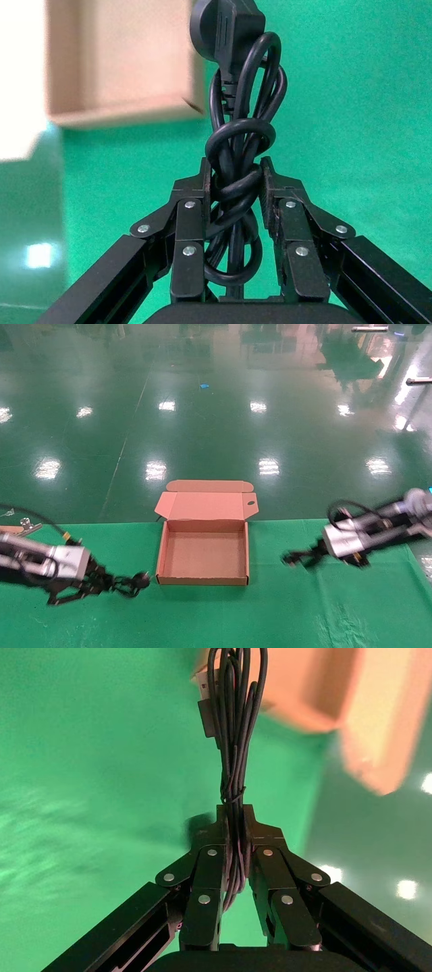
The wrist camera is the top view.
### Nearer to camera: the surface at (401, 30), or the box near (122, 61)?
surface at (401, 30)

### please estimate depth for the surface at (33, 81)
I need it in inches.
15.8

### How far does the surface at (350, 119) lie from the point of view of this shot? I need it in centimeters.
27.9

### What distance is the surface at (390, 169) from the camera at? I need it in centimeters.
26.9

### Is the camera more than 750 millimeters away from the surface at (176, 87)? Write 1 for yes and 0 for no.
0

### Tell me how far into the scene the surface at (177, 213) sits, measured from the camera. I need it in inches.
4.5

